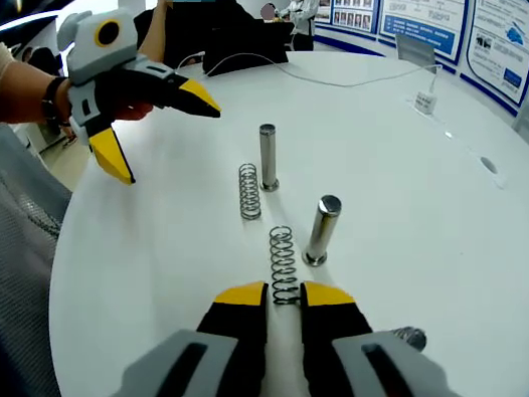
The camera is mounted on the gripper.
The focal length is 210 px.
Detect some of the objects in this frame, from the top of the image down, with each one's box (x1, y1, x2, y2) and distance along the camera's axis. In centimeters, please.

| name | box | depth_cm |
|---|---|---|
| black laptop | [203, 20, 294, 76] | 45.8 |
| gray mesh chair | [395, 34, 436, 73] | 107.8 |
| white power adapter | [414, 72, 437, 116] | 30.8 |
| silver metal pin | [259, 124, 280, 192] | 17.9 |
| metal spring | [238, 163, 260, 220] | 16.8 |
| silver metal pin | [303, 195, 342, 266] | 9.7 |
| metal spring | [270, 226, 300, 305] | 12.2 |

